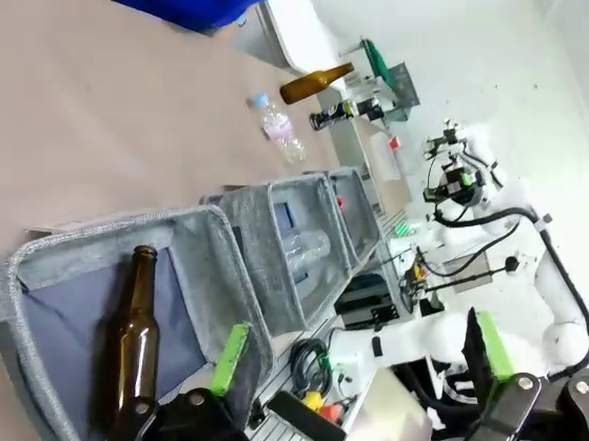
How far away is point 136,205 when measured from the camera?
1.415ft

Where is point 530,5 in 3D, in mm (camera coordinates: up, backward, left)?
(2050, -2725, -2238)

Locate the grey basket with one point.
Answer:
(203, 265)

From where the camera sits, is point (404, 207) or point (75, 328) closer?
point (75, 328)

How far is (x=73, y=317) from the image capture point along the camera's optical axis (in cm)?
31.2

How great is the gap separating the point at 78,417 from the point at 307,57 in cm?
126.6

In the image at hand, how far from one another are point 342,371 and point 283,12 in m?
1.174

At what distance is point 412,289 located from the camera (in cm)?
217.9

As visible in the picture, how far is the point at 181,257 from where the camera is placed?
18.25 inches

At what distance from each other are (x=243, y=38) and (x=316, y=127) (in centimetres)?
36.5

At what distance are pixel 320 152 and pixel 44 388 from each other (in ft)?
3.119

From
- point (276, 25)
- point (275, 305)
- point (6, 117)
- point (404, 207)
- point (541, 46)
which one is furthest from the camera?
point (541, 46)

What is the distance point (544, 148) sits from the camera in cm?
292.6

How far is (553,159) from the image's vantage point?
2896 millimetres

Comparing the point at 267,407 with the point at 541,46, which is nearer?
the point at 267,407

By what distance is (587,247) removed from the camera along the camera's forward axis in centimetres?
280.8

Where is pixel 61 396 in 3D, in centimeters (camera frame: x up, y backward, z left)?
(-15.7, -27.2, 20.9)

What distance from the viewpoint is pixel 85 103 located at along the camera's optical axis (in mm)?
393

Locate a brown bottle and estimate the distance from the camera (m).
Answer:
(133, 334), 0.333 m
